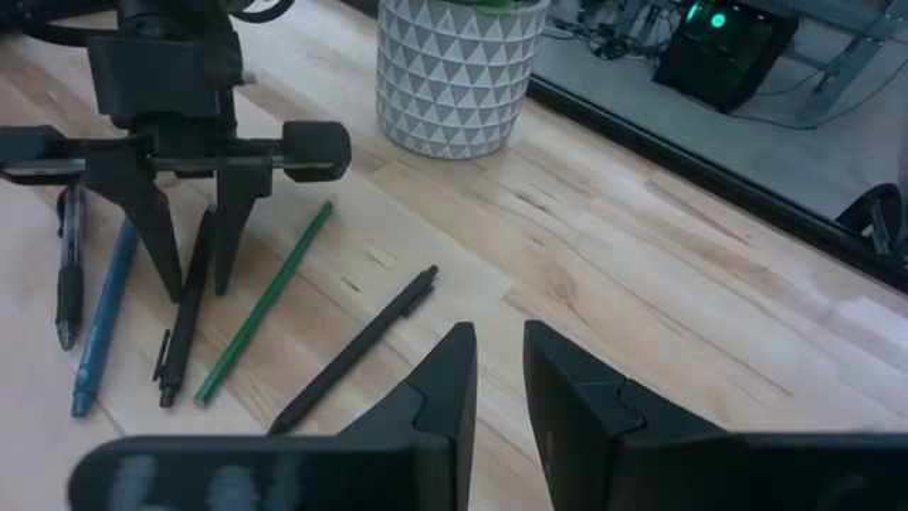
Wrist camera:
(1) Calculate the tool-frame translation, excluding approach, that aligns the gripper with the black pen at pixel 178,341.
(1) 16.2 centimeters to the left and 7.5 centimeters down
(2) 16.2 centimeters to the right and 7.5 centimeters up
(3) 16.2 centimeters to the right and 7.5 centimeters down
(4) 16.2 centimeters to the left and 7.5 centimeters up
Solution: (1)
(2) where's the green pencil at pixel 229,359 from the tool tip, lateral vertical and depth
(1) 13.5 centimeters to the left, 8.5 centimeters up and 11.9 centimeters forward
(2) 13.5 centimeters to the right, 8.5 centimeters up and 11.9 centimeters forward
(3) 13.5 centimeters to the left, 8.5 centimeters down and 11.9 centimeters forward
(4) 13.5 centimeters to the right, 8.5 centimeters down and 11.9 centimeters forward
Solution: (3)
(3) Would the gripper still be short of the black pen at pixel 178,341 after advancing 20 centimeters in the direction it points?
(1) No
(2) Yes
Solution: (1)
